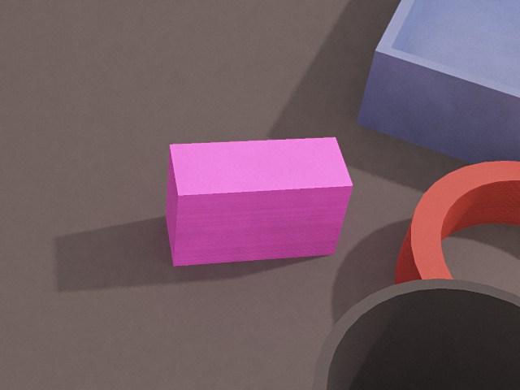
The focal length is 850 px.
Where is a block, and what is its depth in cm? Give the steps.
Pixel: (255, 200)
Endpoints: (167, 205), (349, 197)
Size in pixels = √((349 − 167)² + (205 − 197)²) = 182 px
True size ≈ 6.4 cm
Distance = focal length × true size ÷ size in pixels = 850 × 6.4 ÷ 182 = 29.9 cm
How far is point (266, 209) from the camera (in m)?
0.289
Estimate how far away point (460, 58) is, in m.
0.405
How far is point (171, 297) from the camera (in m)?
0.292
